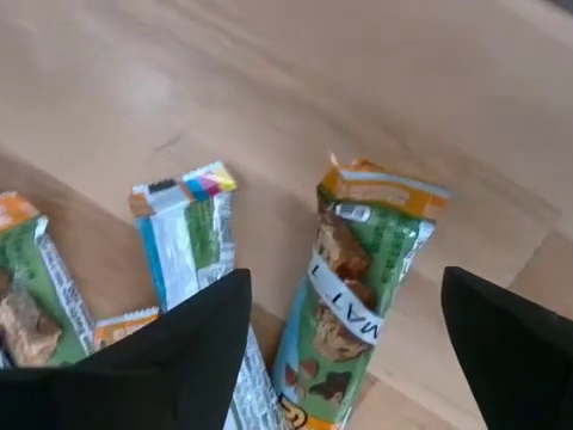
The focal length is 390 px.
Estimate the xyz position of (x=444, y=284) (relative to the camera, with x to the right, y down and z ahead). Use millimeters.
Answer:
(42, 19, 101)

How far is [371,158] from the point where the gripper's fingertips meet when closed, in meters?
0.05

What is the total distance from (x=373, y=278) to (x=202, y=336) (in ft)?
0.21

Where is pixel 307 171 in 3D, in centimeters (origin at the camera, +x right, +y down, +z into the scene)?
(0.8, -1.6, 13.9)

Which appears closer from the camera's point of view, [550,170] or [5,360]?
[550,170]

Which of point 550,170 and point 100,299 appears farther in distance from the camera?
point 100,299

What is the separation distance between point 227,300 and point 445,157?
3.52 inches

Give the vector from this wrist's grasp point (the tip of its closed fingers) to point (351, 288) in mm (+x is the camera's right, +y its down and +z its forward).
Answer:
(4, 4, 13)

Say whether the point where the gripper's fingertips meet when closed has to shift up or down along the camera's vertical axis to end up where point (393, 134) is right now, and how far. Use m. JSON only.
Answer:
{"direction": "up", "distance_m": 0.047}

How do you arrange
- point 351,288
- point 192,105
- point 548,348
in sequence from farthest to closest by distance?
point 192,105
point 351,288
point 548,348

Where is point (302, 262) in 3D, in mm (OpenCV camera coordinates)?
(6, 18, 144)

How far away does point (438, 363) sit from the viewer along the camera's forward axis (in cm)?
14.0

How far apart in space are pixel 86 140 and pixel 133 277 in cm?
5.7

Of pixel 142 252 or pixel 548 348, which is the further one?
pixel 142 252

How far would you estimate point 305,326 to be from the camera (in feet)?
0.42

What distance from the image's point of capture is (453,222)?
132 millimetres

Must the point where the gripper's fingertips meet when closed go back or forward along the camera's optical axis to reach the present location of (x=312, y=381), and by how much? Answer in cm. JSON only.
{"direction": "forward", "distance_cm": 2.0}

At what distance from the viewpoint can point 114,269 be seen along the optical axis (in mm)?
160

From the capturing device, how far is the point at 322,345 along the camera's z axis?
0.13m

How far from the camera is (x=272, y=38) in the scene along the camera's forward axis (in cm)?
13.5

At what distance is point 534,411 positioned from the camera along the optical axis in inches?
2.58

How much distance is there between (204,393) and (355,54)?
0.368 feet

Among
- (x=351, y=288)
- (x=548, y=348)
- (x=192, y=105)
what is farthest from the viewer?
(x=192, y=105)

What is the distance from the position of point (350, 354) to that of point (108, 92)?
0.424 feet

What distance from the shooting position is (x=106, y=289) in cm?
16.2

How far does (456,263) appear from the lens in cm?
13.4

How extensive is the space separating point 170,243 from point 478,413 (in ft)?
0.42
